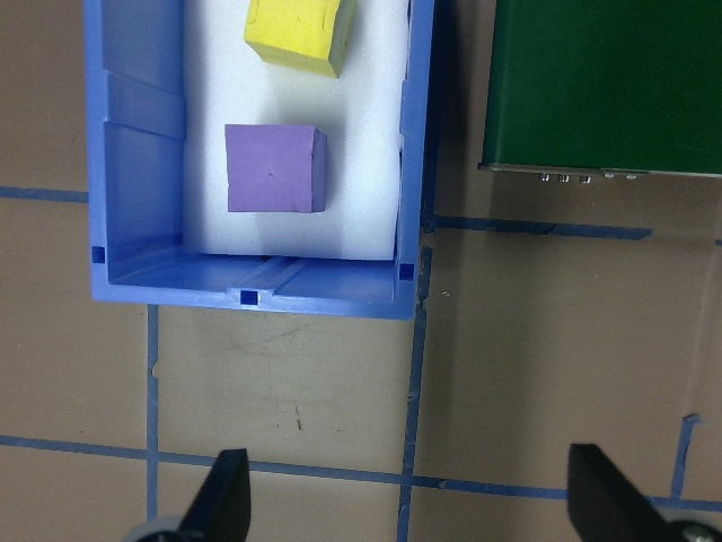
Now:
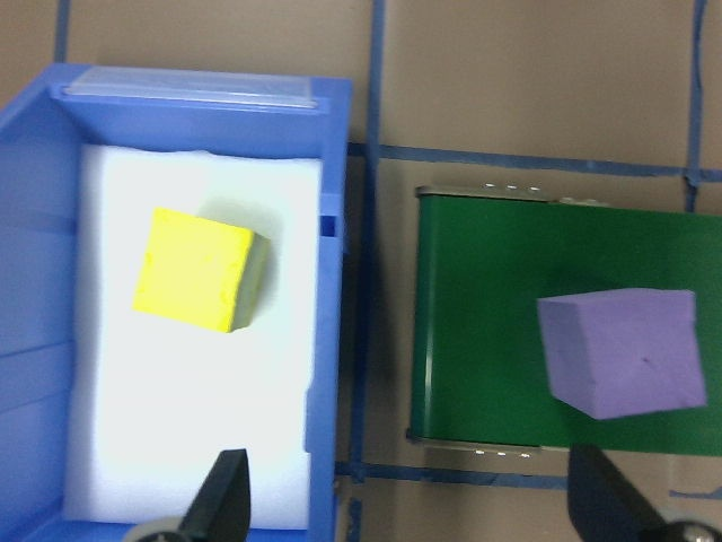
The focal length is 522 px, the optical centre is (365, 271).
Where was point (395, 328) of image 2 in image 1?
[466, 90]
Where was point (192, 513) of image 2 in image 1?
on the gripper
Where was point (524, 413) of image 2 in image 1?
[588, 139]
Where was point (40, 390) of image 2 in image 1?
[162, 126]
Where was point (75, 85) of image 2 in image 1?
out of view
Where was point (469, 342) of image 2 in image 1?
[541, 73]
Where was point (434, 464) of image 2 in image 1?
[498, 215]
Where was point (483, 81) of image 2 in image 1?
out of view
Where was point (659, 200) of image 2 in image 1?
out of view
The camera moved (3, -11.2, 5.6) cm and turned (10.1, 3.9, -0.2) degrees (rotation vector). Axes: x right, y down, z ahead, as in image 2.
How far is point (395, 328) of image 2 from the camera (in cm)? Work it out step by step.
Match in image 1: (466, 90)
Lens distortion: small
With the camera's turn undone = (466, 90) rotated by (-10.1, -3.9, 0.2) degrees = (426, 190)
Shift in y = 190 - 328 = -138 px
Pixels from centre = 190 - 271 = -81 px
Depth = (focal length × move down - pixels from centre × move ahead) / shift = (522 × (-11.2) - (-81) × 5.6) / (-138) = (-5846.4 - (-453.6)) / (-138) = -5392.8 / (-138) = 39.1 cm
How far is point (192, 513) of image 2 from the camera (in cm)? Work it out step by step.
Match in image 1: it moves with the camera, so can't triangulate
Depth ≈ 11.2 cm
